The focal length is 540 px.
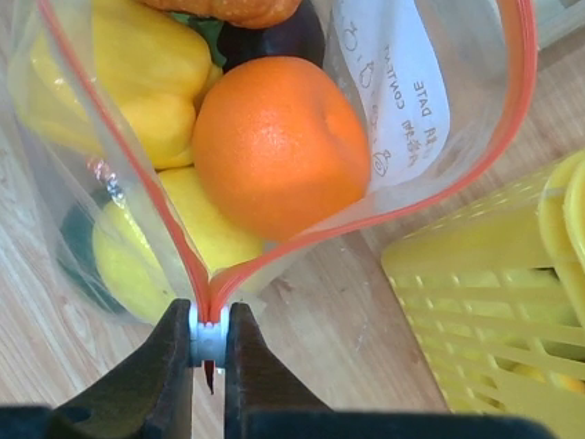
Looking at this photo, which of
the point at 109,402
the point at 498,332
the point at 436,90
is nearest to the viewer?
the point at 109,402

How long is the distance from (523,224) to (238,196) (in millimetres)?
103

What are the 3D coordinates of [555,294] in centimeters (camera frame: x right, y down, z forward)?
(9.2, 2.7, 19.6)

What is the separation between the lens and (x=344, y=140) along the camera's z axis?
0.675 feet

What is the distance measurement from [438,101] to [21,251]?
0.889 ft

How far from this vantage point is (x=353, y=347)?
38.1 cm

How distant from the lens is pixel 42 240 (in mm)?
336

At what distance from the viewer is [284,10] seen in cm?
20.1

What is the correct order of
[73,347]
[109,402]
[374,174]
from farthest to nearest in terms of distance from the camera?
[73,347] → [374,174] → [109,402]

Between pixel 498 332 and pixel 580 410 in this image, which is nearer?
pixel 580 410

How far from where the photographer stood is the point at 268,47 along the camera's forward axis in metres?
0.22

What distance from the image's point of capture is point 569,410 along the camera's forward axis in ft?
0.74

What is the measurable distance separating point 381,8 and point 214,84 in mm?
68

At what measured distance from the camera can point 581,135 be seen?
44.2 centimetres

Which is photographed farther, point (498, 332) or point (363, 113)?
point (498, 332)

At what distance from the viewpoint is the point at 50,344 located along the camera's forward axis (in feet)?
1.08

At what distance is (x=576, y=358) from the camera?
20.6 centimetres

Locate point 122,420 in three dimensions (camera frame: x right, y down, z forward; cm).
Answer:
(-2.3, 2.7, 6.8)

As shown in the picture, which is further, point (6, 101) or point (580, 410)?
point (6, 101)

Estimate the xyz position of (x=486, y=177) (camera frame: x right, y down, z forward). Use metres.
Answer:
(0.144, -0.031, 0.419)

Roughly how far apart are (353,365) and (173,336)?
0.29m

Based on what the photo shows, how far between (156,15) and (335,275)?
0.23 meters

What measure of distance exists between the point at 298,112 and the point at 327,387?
237 mm
